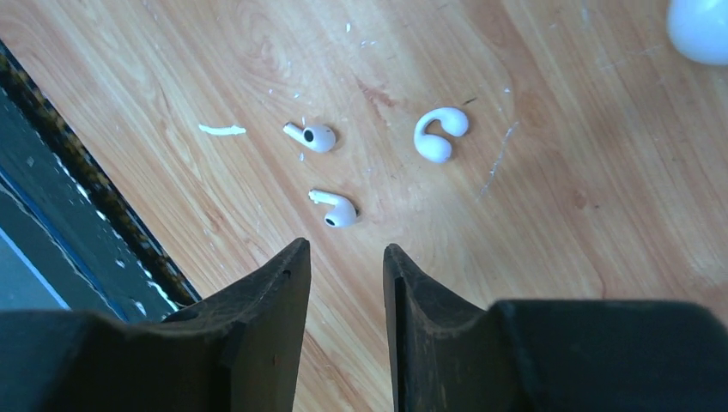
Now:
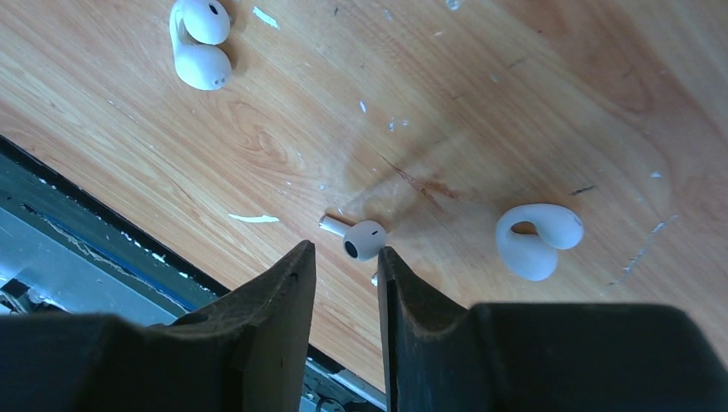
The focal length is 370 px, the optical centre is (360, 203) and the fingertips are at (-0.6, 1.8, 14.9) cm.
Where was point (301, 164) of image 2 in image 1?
[287, 72]
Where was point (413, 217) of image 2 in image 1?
[358, 124]
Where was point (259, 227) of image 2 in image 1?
[223, 141]
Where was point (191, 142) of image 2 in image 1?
[201, 47]
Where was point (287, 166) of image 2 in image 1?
[274, 74]
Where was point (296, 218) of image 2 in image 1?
[262, 128]
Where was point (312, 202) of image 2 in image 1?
[282, 111]
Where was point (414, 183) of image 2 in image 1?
[366, 92]
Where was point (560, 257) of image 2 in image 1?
[453, 154]
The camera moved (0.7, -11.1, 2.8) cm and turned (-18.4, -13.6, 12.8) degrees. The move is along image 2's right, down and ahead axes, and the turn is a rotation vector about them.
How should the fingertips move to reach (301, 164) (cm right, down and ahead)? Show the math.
Same point in image 1: (287, 72)
Lens distortion: small
With the camera's turn undone = (287, 72) rotated by (18.4, 13.6, -12.8) degrees = (325, -63)
Disparity in y = -63 − 164 = -227 px
Pixels from centre = -63 − 203 = -266 px
Depth = (focal length × move down − pixels from centre × move ahead) / disparity = (370 × (-11.1) − (-266) × 2.8) / (-227) = (-4107 − (-744.8)) / (-227) = -3362.2 / (-227) = 14.8 cm
Right of the camera = (x − centre x) × depth / focal length = (301 − 360) × 14.8 / 370 = -2.4 cm
Down from the camera = (y − centre y) × depth / focal length = (164 − 203) × 14.8 / 370 = -1.6 cm
Offset = (right, down, depth) − fingertips = (-2.4, -1.6, 14.8) − (-0.6, 1.8, 14.9) = (-1.8, -3.4, -0.1) cm
Between the fingers? no
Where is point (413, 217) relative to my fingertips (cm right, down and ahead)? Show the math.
Same point in image 1: (358, 124)
Lens distortion: small
With the camera's turn undone = (358, 124) rotated by (18.4, 13.6, -12.8) degrees = (418, -25)
Disparity in y = -25 − 217 = -242 px
Pixels from centre = -25 − 203 = -228 px
Depth = (focal length × move down − pixels from centre × move ahead) / disparity = (370 × (-11.1) − (-228) × 2.8) / (-242) = (-4107 − (-638.4)) / (-242) = -3468.6 / (-242) = 14.3 cm
Right of the camera = (x − centre x) × depth / focal length = (413 − 360) × 14.3 / 370 = 2.0 cm
Down from the camera = (y − centre y) × depth / focal length = (217 − 203) × 14.3 / 370 = 0.5 cm
Offset = (right, down, depth) − fingertips = (2.0, 0.5, 14.3) − (-0.6, 1.8, 14.9) = (2.6, -1.3, -0.6) cm
Between the fingers? maybe
